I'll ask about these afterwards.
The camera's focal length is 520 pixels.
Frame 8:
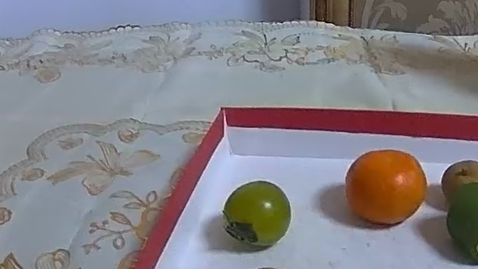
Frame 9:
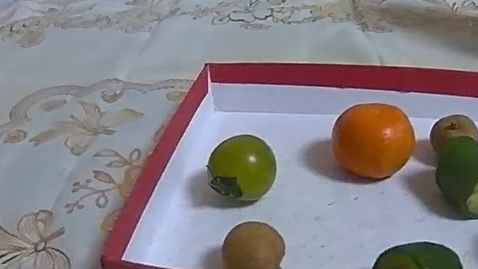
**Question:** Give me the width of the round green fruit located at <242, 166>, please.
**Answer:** 35 millimeters

